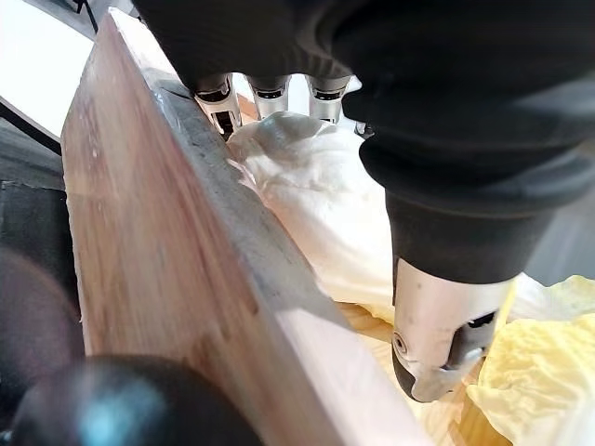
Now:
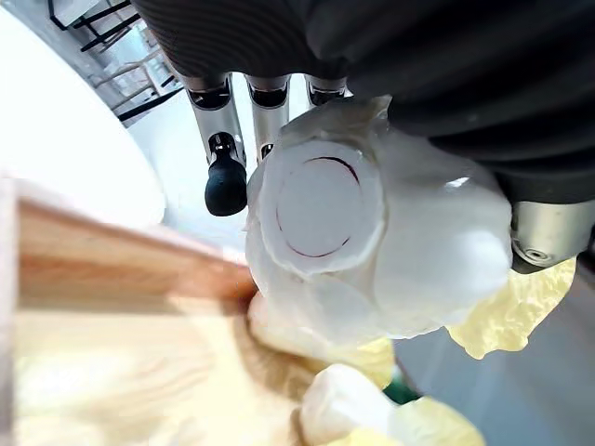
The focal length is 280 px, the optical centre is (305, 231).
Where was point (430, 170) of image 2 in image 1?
moved
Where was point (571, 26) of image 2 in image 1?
on the gripper
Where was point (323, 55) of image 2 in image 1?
on the gripper
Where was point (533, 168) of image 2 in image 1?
on the gripper
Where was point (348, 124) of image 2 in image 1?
moved
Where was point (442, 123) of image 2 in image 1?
on the gripper
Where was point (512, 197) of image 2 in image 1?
on the gripper
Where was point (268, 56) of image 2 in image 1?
on the gripper
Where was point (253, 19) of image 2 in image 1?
on the gripper
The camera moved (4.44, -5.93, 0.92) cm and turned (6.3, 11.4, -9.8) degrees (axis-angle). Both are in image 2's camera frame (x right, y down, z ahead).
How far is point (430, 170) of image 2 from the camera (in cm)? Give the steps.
Match in image 1: it moved, so can't triangulate
Depth by eye ≈ 6.9 cm
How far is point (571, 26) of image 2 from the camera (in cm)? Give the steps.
Match in image 1: it moves with the camera, so can't triangulate
Depth by eye ≈ 3.9 cm
